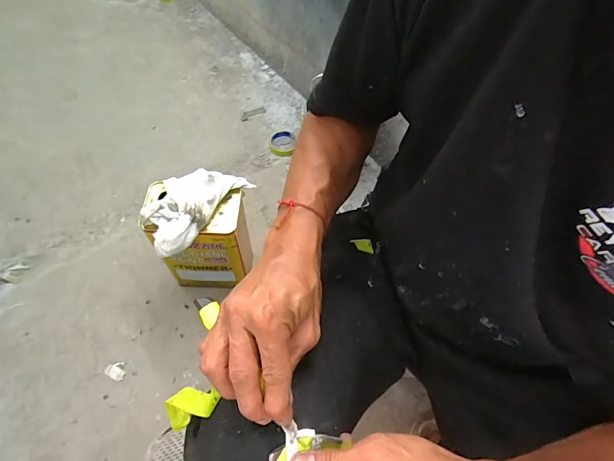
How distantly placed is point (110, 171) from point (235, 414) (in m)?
0.909

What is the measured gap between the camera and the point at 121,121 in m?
1.097

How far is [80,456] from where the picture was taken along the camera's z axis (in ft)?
2.114

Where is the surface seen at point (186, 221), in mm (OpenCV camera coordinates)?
(-197, -14, 589)

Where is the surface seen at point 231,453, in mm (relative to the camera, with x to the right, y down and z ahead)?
(-55, 162, 260)

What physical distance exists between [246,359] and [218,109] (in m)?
1.026

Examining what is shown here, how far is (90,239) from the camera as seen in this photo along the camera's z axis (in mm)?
880

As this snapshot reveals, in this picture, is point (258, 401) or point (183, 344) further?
point (183, 344)

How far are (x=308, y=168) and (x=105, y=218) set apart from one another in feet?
2.432

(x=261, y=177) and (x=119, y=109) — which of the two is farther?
(x=119, y=109)

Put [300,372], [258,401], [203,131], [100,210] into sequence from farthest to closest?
[203,131] → [100,210] → [300,372] → [258,401]

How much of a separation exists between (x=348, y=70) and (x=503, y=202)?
6.83 inches

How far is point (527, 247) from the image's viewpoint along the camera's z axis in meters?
0.248

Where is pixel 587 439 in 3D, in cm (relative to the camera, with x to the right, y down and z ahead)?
(21.1, 15.7, 27.2)

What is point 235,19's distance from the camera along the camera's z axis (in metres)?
1.200

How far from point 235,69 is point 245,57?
5.6 cm

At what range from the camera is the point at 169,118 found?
112.5 cm

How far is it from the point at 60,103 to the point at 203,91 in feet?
1.438

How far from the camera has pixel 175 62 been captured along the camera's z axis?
1240 millimetres

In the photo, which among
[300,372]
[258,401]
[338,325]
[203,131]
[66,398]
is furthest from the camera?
[203,131]

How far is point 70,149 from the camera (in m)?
1.028

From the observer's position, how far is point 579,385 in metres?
0.352

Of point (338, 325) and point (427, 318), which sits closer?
point (338, 325)
